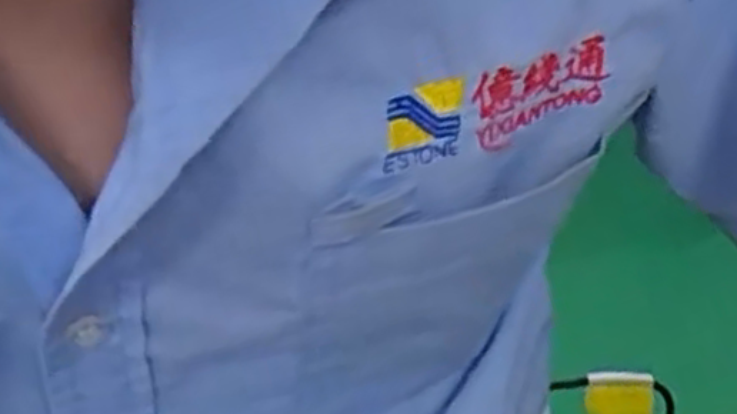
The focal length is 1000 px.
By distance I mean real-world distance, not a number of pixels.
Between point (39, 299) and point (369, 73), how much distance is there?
0.336ft

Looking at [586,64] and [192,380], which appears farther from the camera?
[192,380]

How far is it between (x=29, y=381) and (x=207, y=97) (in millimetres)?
124

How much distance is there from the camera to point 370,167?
0.234 metres

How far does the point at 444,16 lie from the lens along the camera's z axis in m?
0.223

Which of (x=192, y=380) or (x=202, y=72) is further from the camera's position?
(x=192, y=380)

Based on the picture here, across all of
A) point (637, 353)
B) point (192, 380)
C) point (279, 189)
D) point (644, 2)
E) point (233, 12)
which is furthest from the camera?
point (637, 353)

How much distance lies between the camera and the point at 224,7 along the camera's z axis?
0.602ft

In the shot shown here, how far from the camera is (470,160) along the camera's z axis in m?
0.244

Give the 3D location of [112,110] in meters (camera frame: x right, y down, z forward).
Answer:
(-0.060, -0.023, 0.234)

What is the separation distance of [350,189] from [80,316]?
0.263ft

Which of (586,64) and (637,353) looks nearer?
(586,64)

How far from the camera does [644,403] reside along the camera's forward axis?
0.591 m

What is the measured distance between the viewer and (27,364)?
265 millimetres

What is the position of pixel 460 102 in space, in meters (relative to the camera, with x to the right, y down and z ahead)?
(0.022, -0.025, 0.236)

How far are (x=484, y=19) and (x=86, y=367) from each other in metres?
0.142

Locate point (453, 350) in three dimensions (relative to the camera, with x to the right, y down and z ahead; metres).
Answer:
(0.027, 0.046, 0.316)

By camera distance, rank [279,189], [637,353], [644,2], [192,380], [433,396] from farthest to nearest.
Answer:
[637,353]
[433,396]
[192,380]
[644,2]
[279,189]

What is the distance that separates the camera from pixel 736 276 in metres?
0.581

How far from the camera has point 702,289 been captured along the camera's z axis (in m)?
0.595

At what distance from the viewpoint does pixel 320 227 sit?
232mm

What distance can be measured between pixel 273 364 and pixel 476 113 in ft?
0.329
